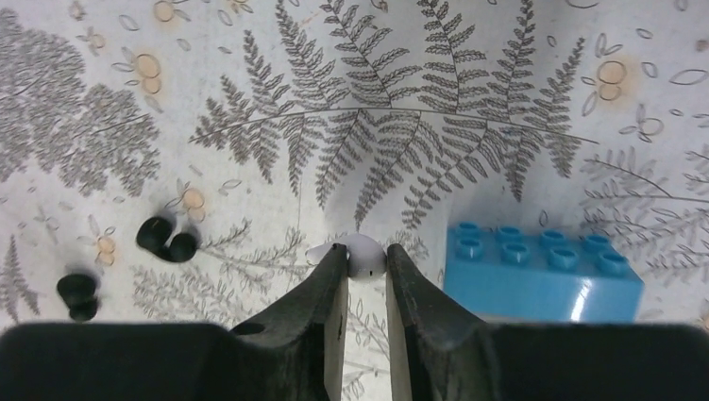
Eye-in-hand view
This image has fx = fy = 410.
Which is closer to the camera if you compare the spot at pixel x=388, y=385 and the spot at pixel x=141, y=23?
spot at pixel x=141, y=23

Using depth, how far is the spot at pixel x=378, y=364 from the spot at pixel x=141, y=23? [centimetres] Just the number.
18.5

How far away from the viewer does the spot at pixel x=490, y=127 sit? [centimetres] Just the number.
15.3

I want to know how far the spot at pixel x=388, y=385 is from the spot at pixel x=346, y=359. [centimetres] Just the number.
2.5

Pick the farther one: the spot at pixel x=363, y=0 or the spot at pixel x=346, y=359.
spot at pixel x=346, y=359

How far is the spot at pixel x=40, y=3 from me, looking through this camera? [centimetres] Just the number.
17.8

